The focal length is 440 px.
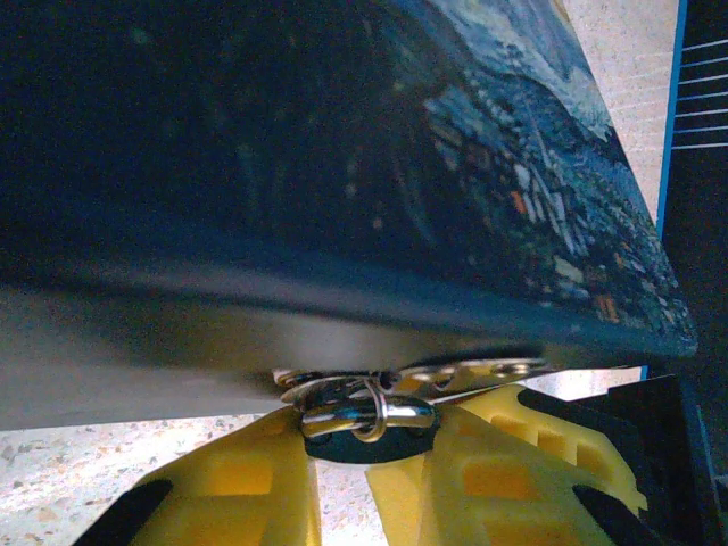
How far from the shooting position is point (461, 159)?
0.061 meters

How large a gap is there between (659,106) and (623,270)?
48.4cm

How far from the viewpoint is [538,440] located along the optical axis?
0.391 feet

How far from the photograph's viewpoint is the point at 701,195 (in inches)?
20.40

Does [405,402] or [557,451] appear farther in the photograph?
[557,451]

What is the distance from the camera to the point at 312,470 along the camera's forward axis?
0.073m

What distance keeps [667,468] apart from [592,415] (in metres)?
0.033

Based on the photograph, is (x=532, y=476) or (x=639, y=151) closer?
(x=532, y=476)

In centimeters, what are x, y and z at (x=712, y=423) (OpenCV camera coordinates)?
(42.5, 18.4, 53.4)

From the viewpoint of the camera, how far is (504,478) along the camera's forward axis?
6.5cm

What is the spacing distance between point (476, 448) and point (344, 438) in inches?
0.87

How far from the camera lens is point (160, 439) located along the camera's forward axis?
0.469ft

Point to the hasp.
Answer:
(454, 372)

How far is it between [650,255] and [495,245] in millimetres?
57

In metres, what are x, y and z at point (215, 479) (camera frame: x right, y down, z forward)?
(-0.022, 0.030, 0.064)

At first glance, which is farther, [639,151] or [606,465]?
[639,151]

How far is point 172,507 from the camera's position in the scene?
0.186 ft

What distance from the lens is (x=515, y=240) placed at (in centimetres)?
6.2
